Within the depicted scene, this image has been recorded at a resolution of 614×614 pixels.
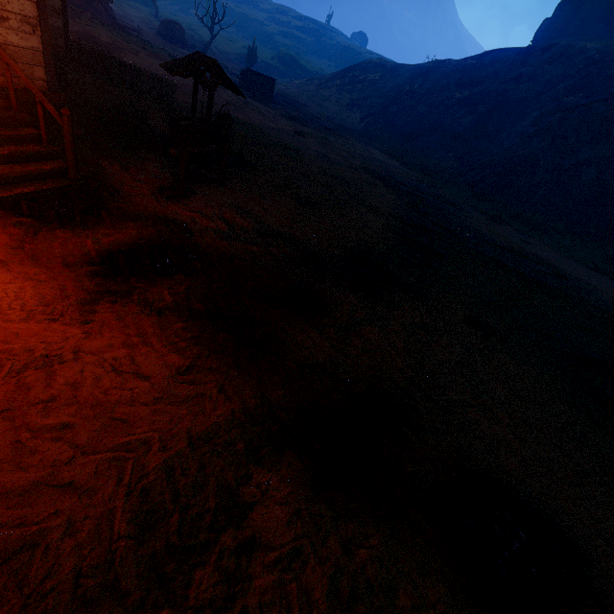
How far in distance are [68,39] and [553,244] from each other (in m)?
20.7

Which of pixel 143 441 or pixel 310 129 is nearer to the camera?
pixel 143 441

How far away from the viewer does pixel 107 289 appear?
3.61 metres

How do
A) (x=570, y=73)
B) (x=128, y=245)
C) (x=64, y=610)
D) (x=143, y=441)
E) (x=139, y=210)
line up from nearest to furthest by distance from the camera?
(x=64, y=610) → (x=143, y=441) → (x=128, y=245) → (x=139, y=210) → (x=570, y=73)

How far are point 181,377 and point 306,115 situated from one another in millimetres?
30697

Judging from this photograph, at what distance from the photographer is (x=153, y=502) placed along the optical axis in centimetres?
216

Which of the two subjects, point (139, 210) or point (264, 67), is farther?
point (264, 67)

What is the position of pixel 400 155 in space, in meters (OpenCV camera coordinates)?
(7.78, -12.57, 25.53)

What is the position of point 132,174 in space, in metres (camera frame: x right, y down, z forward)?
(-3.63, -2.77, 6.41)

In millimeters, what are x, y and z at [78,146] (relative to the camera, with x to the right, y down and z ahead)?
(-4591, -3224, 6160)

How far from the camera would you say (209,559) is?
1.98m

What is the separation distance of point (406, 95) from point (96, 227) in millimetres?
42005

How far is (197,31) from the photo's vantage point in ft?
177

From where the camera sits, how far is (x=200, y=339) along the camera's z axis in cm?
348

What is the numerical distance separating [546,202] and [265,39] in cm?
7112

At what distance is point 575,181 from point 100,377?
86.3ft

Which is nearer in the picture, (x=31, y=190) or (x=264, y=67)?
(x=31, y=190)

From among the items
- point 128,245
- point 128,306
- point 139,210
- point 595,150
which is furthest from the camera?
point 595,150

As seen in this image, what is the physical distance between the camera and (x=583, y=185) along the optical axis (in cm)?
1895

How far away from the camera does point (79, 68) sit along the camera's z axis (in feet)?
38.9

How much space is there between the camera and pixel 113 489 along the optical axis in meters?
2.13

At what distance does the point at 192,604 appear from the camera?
177 centimetres

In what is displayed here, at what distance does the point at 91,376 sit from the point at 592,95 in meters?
37.6
